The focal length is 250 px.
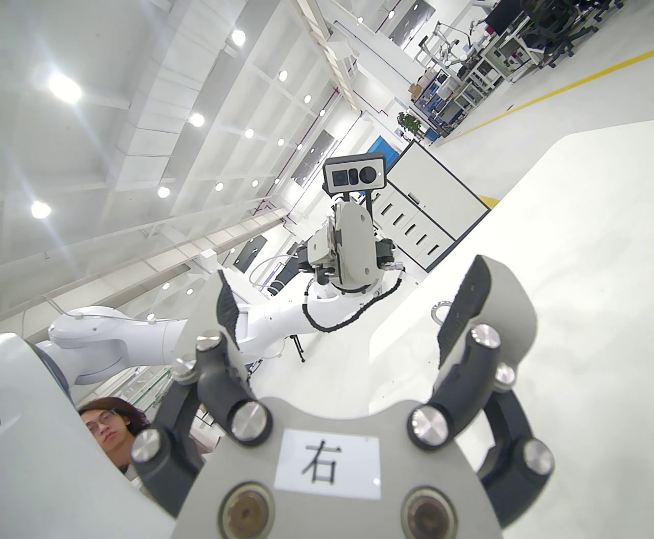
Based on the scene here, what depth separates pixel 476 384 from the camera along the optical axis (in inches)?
2.58

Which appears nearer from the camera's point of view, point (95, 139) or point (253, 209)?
point (95, 139)

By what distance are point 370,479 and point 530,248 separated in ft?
1.307

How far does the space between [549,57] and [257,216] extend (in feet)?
19.579

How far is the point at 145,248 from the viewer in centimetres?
444.9

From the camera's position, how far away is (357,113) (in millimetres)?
5798

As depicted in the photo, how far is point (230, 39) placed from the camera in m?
3.170

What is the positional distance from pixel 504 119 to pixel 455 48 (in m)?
2.748

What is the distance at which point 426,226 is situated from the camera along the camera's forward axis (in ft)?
6.799

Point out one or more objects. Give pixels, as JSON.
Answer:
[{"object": "small metal ring", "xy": [439, 312]}]

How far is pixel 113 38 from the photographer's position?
7.487ft

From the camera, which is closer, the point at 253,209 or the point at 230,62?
the point at 230,62

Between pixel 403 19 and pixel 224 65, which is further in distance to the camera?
pixel 403 19

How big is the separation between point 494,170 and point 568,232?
2736 mm

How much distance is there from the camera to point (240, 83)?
3778mm

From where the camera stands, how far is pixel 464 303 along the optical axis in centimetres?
9.1

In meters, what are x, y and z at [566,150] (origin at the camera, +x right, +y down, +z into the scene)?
(0.400, -0.182, 0.395)

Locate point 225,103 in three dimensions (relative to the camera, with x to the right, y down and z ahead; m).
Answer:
(-1.751, -2.491, 3.804)
